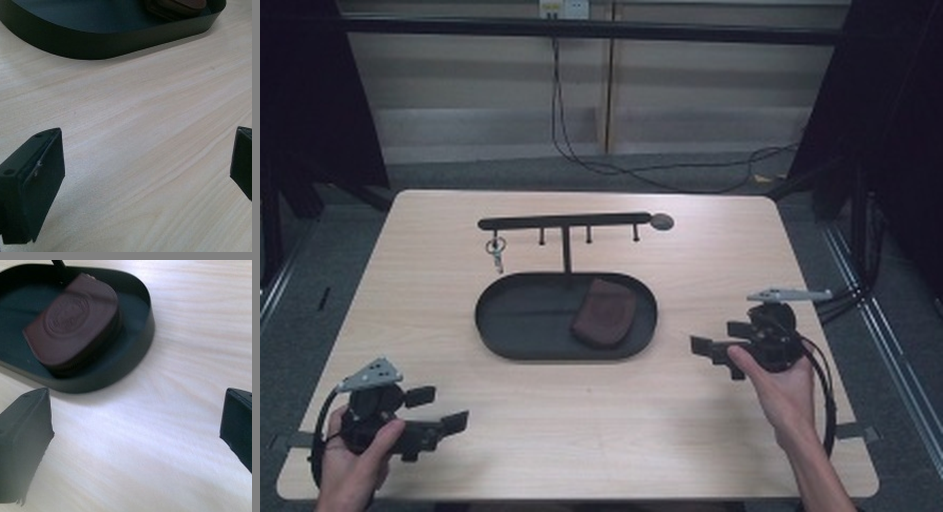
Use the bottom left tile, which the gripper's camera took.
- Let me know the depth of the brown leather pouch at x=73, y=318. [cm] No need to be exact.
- Approx. 24cm
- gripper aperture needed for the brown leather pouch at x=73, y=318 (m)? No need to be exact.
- Approx. 0.11m
